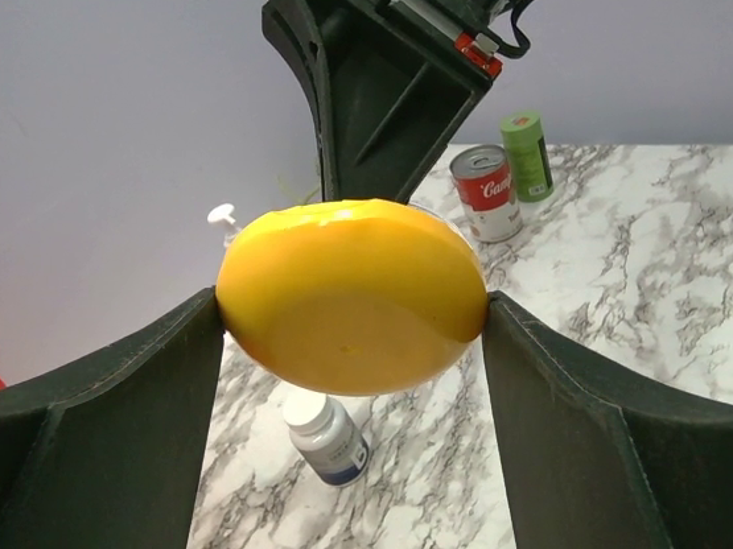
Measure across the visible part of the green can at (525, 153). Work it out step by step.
True size ≈ 11.3 cm
Opposite edges: (518, 114), (535, 201)
Apparent size = √((535 - 518)² + (201 - 114)²) = 89 px
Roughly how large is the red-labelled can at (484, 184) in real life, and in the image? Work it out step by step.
True size ≈ 11.7 cm
Opposite edges: (474, 148), (500, 241)
Apparent size = √((500 - 474)² + (241 - 148)²) = 97 px
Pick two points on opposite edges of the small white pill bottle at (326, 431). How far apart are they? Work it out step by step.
True size ≈ 4.8 cm
Opposite edges: (299, 451), (349, 416)
Apparent size = √((349 - 299)² + (451 - 416)²) = 61 px
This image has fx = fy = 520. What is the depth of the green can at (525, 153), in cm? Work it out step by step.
Depth = focal length · true size / apparent size = 520 · 11.3 / 89 = 66.0 cm
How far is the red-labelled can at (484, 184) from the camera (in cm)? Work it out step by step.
Depth = focal length · true size / apparent size = 520 · 11.7 / 97 = 62.7 cm
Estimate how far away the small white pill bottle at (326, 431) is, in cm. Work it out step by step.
Depth = focal length · true size / apparent size = 520 · 4.8 / 61 = 40.9 cm
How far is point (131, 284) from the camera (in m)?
0.680
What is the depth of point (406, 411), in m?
0.486
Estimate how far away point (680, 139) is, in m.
0.694
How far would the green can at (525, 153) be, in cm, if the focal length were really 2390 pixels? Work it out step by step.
Depth = focal length · true size / apparent size = 2390 · 11.3 / 89 = 303.4 cm
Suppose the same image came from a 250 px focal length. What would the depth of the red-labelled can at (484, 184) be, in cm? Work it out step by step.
Depth = focal length · true size / apparent size = 250 · 11.7 / 97 = 30.2 cm
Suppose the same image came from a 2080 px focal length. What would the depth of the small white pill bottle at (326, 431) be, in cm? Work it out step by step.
Depth = focal length · true size / apparent size = 2080 · 4.8 / 61 = 163.7 cm
